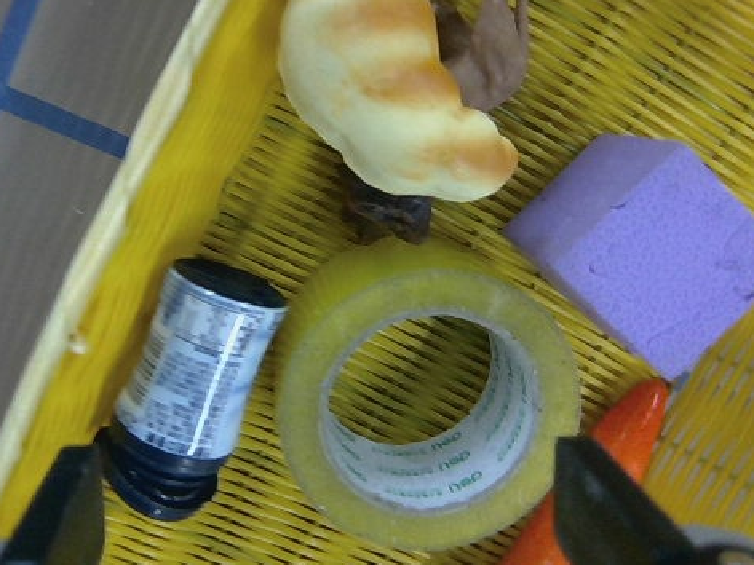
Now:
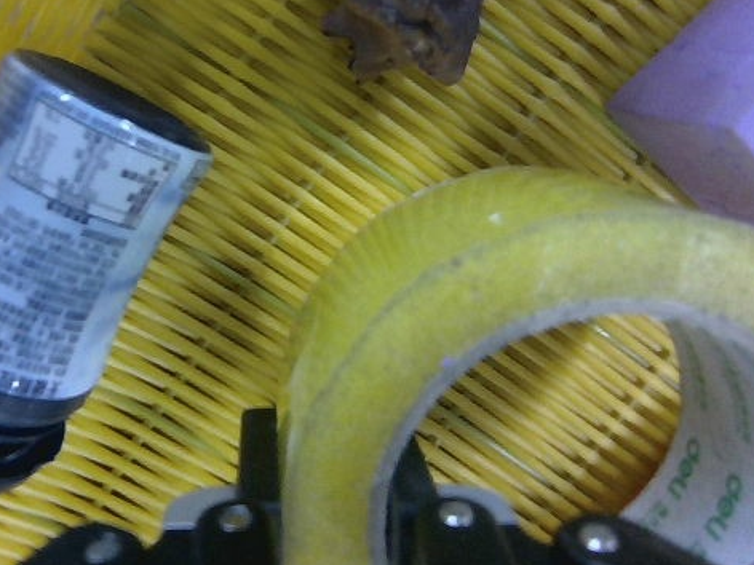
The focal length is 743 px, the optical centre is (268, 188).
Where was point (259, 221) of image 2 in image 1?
hidden
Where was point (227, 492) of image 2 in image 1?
on the gripper
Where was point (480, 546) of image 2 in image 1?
on the gripper
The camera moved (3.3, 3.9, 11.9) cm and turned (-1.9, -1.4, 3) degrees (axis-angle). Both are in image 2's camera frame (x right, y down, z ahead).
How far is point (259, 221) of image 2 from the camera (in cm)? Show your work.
In image 1: hidden, so can't triangulate
Estimated depth ~ 20.2 cm
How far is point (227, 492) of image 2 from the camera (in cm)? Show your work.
In image 1: it moves with the camera, so can't triangulate
Estimated depth ~ 12.8 cm
